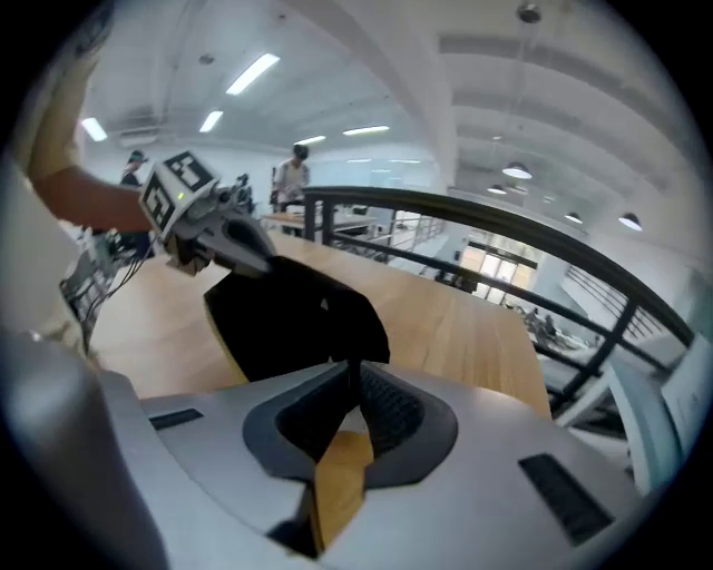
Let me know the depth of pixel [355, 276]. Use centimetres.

About 47.3 centimetres

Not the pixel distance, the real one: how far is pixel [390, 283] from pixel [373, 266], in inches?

About 4.5 inches

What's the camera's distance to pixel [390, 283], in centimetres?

About 46.0 centimetres

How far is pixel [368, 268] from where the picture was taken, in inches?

About 21.0 inches

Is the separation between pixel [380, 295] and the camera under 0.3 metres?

No

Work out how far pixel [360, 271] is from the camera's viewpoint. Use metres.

About 0.512 metres

